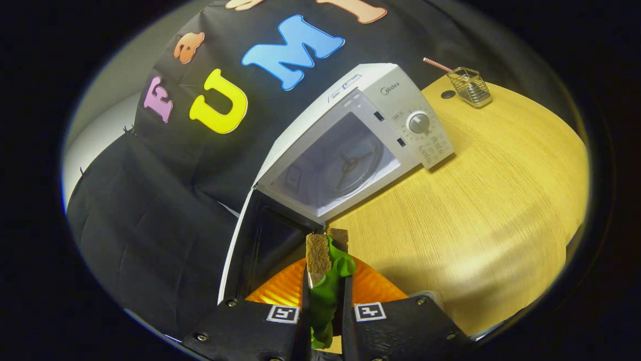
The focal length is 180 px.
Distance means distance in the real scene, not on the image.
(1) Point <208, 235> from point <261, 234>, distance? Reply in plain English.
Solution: About 77.8 centimeters apart.
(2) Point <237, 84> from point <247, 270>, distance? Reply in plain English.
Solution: About 78.1 centimeters apart.
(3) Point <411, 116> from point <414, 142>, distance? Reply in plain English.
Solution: About 5.5 centimeters apart.
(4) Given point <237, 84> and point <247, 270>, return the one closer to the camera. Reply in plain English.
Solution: Closer: point <247, 270>
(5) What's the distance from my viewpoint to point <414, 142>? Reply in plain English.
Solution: Roughly 27.9 centimeters.
